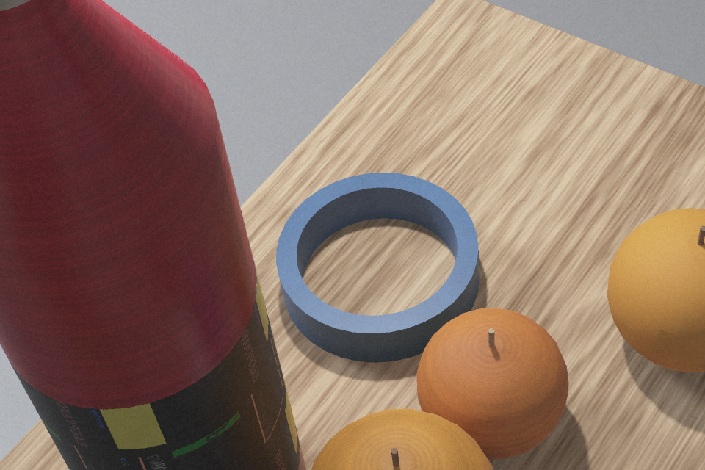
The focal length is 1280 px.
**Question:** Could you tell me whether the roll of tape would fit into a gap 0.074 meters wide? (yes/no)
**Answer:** No

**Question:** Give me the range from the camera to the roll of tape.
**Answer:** It's about 0.635 meters away.

